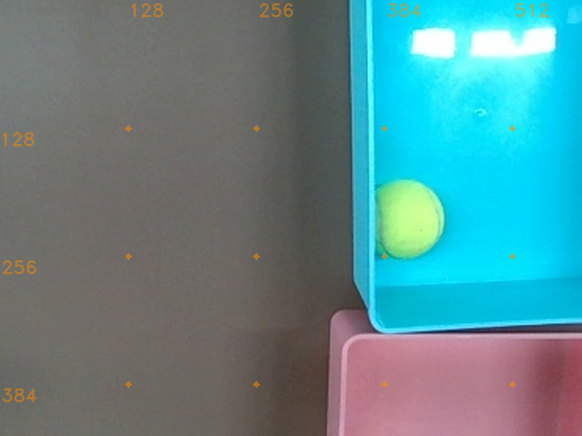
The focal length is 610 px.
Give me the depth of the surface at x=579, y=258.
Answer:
57.9 centimeters
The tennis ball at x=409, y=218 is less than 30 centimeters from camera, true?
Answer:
no
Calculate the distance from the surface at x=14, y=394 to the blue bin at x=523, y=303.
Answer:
45.6 centimeters
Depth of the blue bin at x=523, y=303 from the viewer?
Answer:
51.7 centimeters
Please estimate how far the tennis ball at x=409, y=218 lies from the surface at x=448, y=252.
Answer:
8.7 centimeters
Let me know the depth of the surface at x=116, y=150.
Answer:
51.8 centimeters
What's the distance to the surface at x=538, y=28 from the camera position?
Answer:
54.9 centimeters
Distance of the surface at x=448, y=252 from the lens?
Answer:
56.7 centimeters
